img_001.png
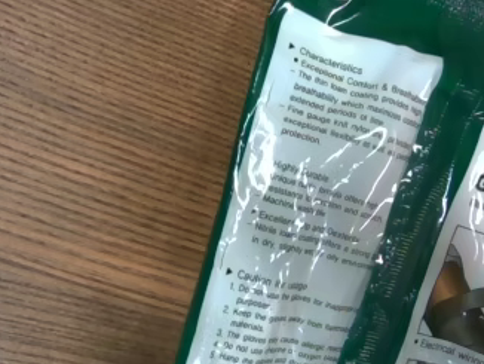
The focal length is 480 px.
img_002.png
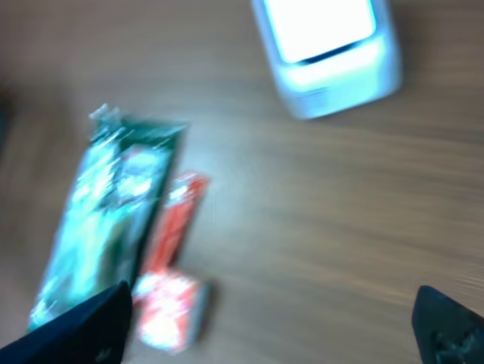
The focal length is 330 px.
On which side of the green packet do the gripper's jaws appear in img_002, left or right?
right

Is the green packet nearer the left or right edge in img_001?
right

